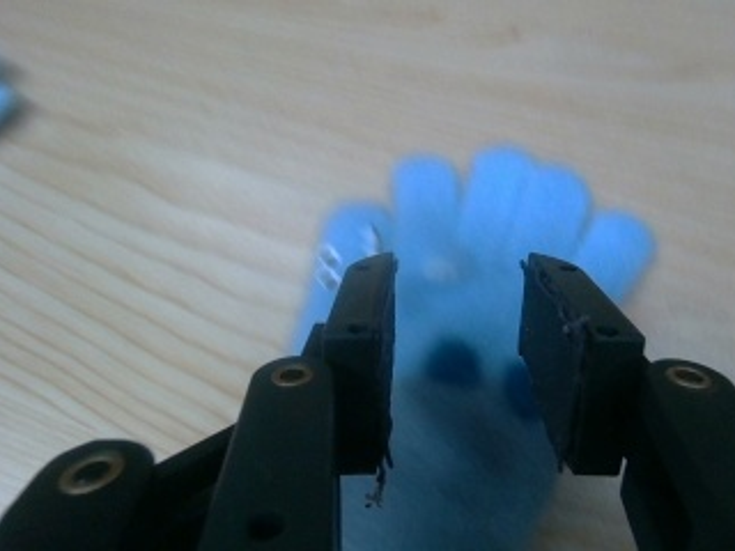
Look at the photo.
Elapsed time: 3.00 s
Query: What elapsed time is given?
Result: 3.00 s
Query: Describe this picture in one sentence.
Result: A black two-jawed gripper is held open above a blurry light-blue glove lying on a pale wood-grain surface.
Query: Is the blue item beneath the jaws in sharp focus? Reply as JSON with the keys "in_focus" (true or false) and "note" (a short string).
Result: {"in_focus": false, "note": "The blue item looks soft and blurry."}
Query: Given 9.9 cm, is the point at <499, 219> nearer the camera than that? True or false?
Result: false
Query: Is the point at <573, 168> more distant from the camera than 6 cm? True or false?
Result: true
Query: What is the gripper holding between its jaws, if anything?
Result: Nothing, the jaws are open
